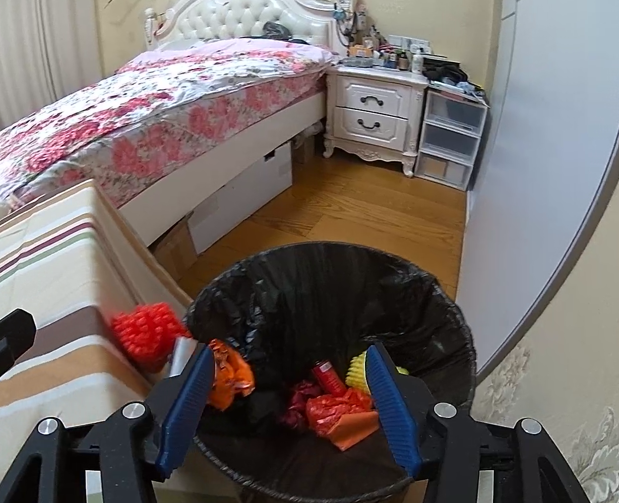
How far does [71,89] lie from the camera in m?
1.955

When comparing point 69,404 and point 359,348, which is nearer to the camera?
point 69,404

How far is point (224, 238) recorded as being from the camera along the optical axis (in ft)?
3.986

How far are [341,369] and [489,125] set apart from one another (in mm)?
1515

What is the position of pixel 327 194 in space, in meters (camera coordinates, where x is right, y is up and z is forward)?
(0.087, 0.271, 1.470)

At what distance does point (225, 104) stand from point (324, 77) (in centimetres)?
78.5

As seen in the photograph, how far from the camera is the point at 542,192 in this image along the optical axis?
0.407m

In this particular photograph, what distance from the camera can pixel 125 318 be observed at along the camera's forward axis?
0.202 meters

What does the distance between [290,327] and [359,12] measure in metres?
1.929

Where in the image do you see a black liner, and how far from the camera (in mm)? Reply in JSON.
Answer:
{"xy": [391, 290], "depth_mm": 335}

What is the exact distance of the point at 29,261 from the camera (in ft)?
0.724

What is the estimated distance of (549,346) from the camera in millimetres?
254

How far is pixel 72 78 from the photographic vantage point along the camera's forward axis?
1910mm

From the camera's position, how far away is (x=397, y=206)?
1411mm

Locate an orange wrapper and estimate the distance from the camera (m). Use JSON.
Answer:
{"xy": [232, 376], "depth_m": 0.238}

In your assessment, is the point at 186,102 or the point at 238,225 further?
the point at 238,225

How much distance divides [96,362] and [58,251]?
0.153 meters

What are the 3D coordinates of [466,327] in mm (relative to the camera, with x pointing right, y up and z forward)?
(147, -68, 257)

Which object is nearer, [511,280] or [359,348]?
[359,348]

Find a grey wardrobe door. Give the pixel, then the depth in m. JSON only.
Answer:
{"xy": [542, 149], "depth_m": 0.429}

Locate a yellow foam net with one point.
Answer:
(358, 376)

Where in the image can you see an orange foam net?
(144, 330)
